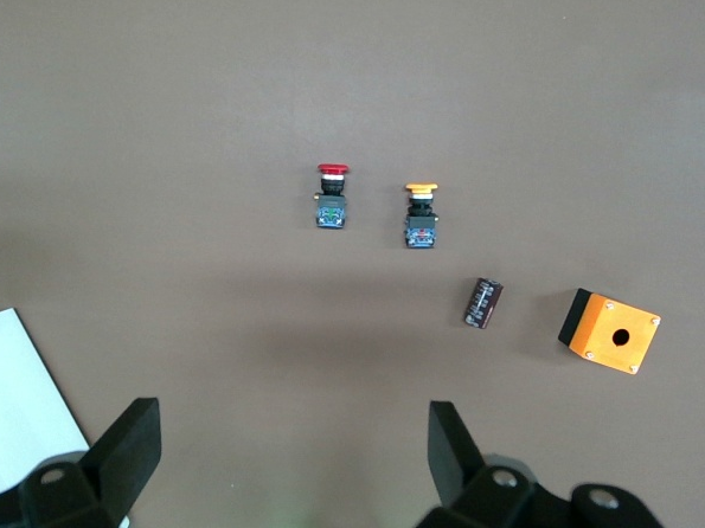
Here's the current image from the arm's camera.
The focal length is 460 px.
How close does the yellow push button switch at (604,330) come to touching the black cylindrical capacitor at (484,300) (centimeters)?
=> 10.0 centimeters
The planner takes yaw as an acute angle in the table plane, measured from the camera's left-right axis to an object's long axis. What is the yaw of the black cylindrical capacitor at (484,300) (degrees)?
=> 68°
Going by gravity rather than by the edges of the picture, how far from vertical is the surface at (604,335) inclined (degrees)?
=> 88°
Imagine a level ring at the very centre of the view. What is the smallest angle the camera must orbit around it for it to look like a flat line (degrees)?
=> 79°
